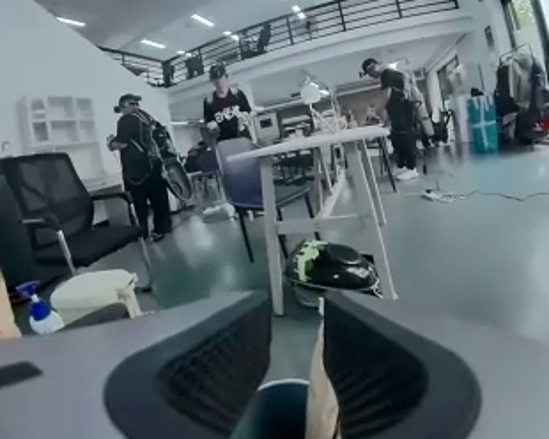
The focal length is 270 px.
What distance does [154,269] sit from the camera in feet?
6.54

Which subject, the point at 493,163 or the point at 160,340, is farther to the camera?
the point at 493,163

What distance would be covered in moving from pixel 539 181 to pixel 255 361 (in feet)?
9.48

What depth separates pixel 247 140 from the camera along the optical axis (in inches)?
71.57

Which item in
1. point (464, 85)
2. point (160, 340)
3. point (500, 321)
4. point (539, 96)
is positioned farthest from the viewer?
point (464, 85)

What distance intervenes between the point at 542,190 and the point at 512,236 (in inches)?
35.99

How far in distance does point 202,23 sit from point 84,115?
5410 millimetres

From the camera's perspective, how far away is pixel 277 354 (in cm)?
99.3

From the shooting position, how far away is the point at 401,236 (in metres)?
1.66

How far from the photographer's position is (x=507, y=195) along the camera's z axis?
1716 millimetres

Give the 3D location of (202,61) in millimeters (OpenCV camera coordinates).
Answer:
(-2020, -4187, 6319)

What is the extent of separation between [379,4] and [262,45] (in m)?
2.92

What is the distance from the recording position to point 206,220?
3.13 m

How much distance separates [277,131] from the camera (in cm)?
407.2

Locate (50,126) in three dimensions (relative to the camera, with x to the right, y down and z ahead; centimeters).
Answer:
(-280.2, -100.9, 267.7)

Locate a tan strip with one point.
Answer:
[317,409]

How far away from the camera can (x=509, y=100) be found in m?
2.77

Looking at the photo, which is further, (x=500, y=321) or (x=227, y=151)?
(x=227, y=151)
